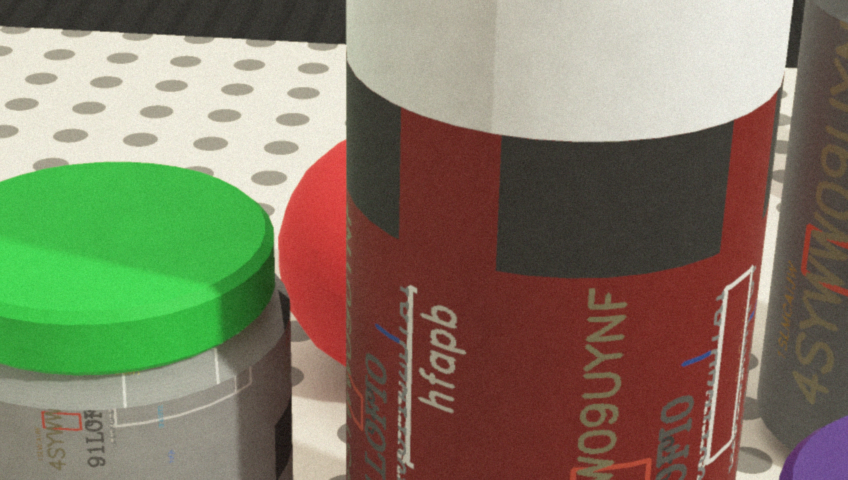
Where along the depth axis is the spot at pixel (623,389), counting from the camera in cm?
34.9
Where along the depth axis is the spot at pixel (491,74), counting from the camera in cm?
32.1
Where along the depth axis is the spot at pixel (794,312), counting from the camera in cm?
48.9
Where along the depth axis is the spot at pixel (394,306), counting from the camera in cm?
35.6
